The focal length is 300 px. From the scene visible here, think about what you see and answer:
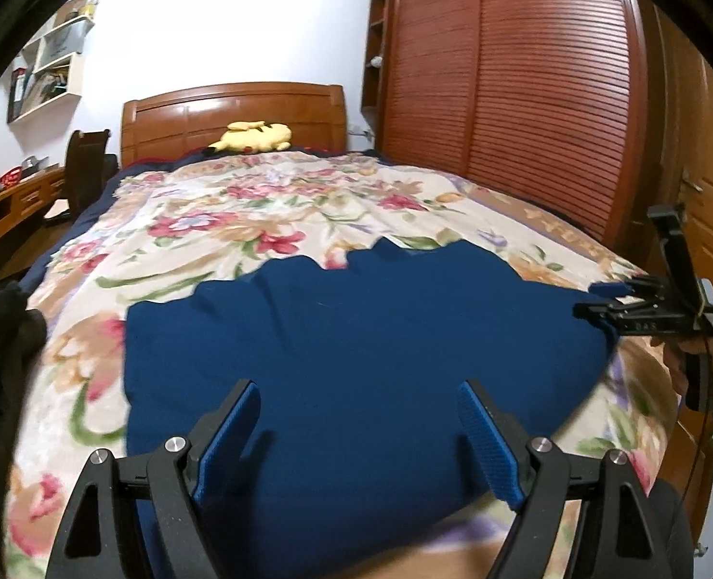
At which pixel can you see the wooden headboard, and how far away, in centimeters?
(231,110), 141.6 centimeters

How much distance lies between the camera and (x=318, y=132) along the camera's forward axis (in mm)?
1709

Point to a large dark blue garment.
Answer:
(347, 341)

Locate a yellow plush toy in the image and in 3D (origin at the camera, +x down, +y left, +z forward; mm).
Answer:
(253,138), at (-829, 557, 1396)

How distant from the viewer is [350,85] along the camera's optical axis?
67.53 inches

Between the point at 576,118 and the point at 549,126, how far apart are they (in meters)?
0.117

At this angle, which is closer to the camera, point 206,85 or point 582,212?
point 582,212

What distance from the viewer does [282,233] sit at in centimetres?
53.0

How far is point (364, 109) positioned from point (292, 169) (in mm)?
967

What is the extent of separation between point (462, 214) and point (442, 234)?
180mm

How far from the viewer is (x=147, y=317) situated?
251 millimetres

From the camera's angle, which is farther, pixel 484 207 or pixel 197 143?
pixel 197 143

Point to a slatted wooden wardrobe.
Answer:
(510, 105)

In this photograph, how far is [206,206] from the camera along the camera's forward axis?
0.699 m

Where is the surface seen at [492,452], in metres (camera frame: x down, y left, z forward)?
(0.050, -0.042, 0.075)

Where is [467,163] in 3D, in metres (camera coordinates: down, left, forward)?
(-0.545, -0.470, 1.126)

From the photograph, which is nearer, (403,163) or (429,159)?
(429,159)

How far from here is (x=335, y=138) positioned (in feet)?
5.843

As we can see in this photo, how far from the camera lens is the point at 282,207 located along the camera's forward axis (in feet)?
2.245

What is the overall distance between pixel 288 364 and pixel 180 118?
1796 millimetres

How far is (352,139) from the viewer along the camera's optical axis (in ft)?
6.267

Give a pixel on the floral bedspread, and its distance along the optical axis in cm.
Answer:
[231, 226], 55.5 cm
